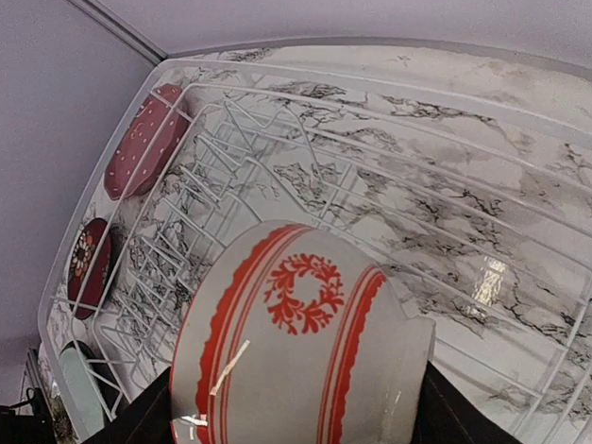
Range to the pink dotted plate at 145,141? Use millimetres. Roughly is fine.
about 451mm
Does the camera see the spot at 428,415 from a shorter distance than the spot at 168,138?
yes
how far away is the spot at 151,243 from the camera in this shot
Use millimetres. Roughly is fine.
about 375mm
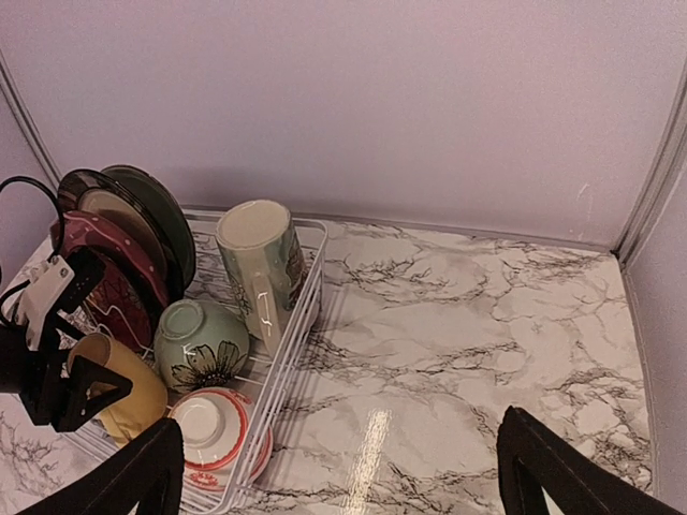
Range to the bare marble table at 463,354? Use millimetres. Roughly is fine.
about 392mm
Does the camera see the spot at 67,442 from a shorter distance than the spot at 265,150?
yes
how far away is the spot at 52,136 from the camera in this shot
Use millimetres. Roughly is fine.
about 642mm
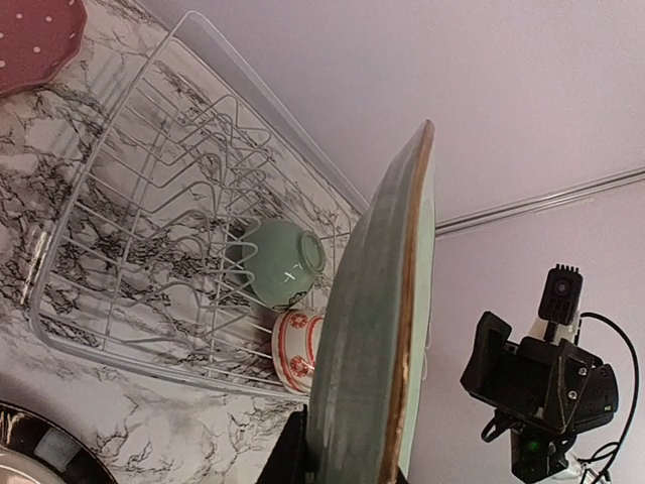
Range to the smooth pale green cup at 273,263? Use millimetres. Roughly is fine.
about 380mm
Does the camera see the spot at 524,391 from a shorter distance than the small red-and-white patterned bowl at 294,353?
yes
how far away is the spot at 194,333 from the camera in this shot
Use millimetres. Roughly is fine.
about 321mm
